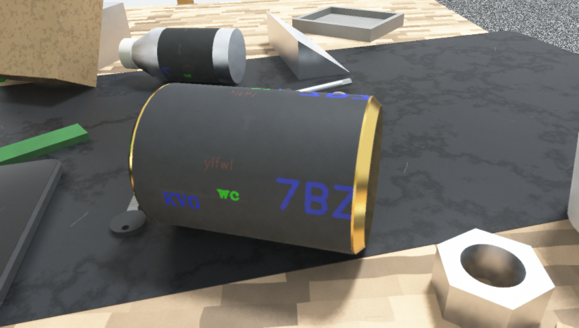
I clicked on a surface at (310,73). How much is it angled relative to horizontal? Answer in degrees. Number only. 90
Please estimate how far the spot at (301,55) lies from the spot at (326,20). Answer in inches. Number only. 8.4
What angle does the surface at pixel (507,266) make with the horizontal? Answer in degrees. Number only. 90
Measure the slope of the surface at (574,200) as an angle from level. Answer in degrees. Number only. 82
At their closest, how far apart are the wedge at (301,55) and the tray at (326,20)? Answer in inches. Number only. 0.6
